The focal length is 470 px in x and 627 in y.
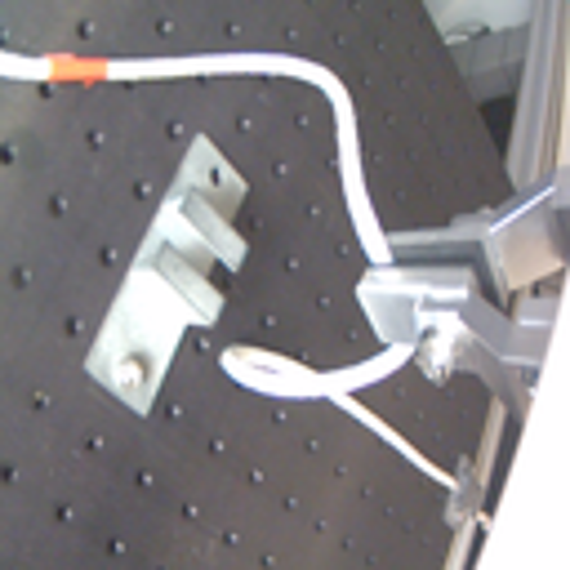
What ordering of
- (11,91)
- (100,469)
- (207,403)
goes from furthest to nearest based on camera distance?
(207,403) → (100,469) → (11,91)

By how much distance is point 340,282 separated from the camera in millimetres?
249

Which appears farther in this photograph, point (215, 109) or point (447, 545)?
point (447, 545)

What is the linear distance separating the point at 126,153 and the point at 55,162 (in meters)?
0.029

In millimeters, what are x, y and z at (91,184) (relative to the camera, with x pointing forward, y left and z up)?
(173, 74, 30)

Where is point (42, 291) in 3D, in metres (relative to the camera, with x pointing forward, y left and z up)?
(0.162, 0.089, -0.001)

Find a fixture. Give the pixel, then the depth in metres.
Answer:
(162,273), 0.162 metres

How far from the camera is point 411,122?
0.943 ft

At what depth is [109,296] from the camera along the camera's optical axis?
177 mm

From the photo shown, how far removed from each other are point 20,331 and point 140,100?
0.084 metres

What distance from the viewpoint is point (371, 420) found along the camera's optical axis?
254 mm

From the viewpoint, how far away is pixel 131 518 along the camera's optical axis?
0.594 ft

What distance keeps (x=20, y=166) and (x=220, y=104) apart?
90mm

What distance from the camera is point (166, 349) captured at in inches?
7.41

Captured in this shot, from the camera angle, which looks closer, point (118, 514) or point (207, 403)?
point (118, 514)

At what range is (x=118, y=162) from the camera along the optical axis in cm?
17.9

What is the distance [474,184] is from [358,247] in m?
0.133

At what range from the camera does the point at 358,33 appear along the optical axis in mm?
260
